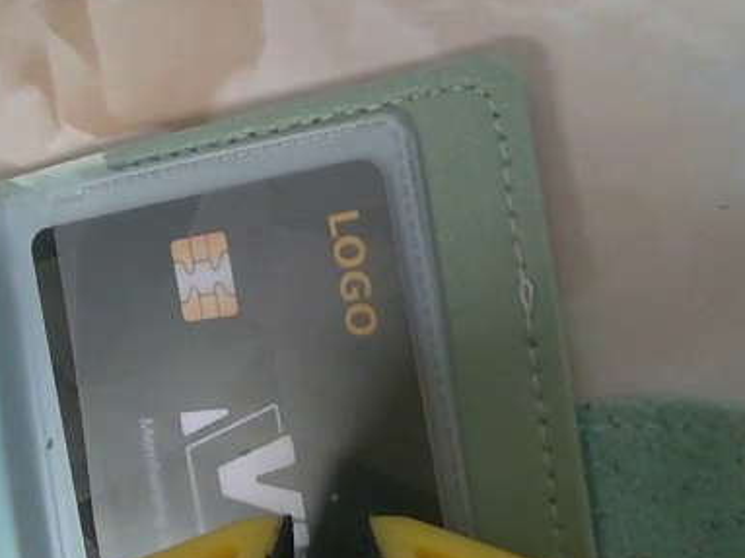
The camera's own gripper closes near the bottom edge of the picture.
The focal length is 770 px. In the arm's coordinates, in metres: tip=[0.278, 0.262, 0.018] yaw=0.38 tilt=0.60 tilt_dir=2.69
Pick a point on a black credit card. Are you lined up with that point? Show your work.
Black credit card: at (228, 323)
Spot straight below the gripper: (338, 546)
Offset right in the image ≈ -0.015 m
Offset up in the image ≈ 0.027 m
Image right, in the arm's axes = (cos(yaw), sin(yaw)) = (cos(0.38), sin(0.38)) = (0.929, 0.371)
Image up, in the arm's axes = (-sin(yaw), cos(yaw)) = (-0.371, 0.929)
Move = offset right · image right + offset up · image up = -0.015 · (0.929, 0.371) + 0.027 · (-0.371, 0.929) = (-0.024, 0.020) m
Target = tip + move = (0.278, 0.262) + (-0.024, 0.020) = (0.254, 0.282) m
Length of the move = √((-0.024)² + 0.020²) = 0.031 m
Lined up (within 0.02 m)? 0.031 ≥ 0.02, so no
